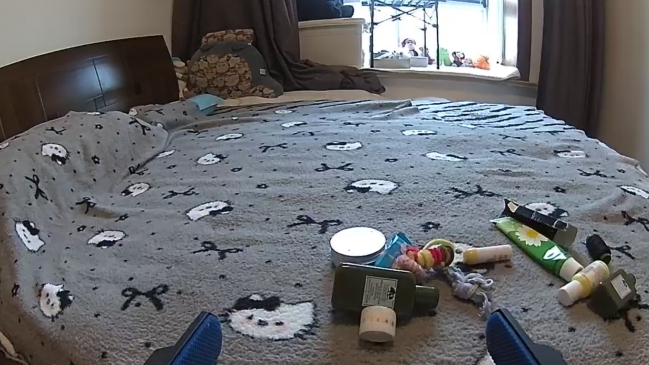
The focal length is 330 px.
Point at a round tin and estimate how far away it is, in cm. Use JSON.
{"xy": [359, 245], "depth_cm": 39.2}
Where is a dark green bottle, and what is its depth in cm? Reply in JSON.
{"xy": [382, 294], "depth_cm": 31.0}
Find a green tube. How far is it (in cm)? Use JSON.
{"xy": [538, 247], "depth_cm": 39.2}
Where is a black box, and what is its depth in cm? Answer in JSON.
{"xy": [540, 216], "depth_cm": 42.3}
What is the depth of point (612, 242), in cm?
40.5
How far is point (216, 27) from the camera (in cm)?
154.7
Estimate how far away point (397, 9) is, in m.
1.881
